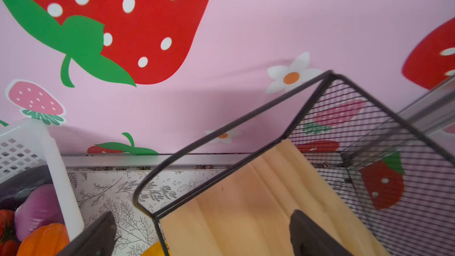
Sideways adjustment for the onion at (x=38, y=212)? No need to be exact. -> 9 inches to the left.
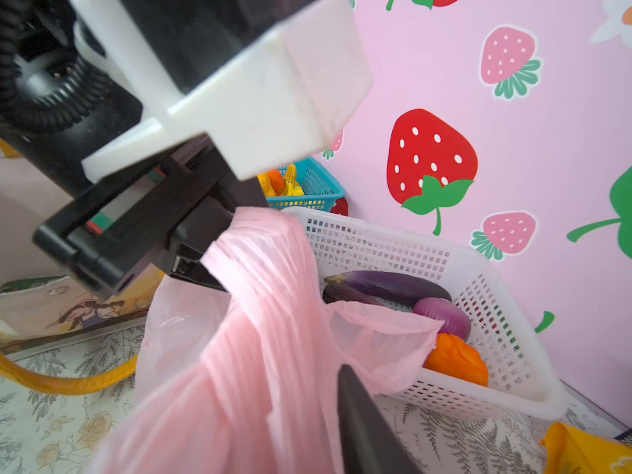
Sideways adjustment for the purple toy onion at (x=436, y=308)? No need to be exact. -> 8 inches to the right.
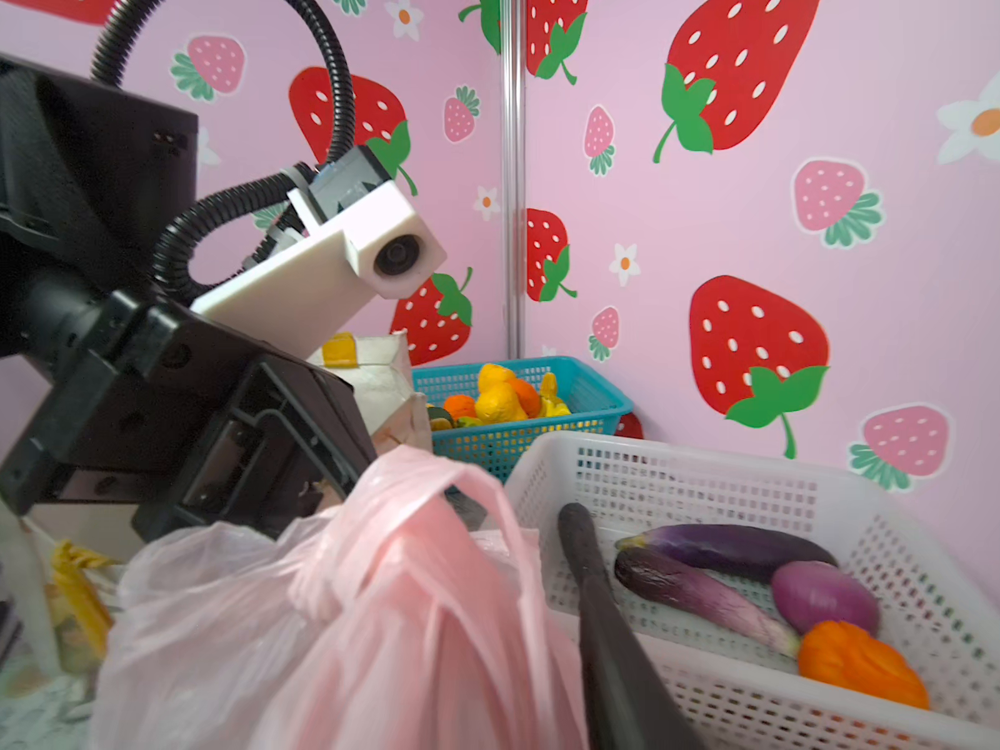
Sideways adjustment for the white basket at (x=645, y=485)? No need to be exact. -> 6 inches to the right.
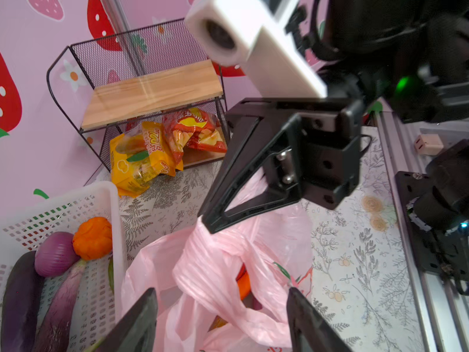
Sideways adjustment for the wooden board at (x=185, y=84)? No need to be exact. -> 3 inches to the left.
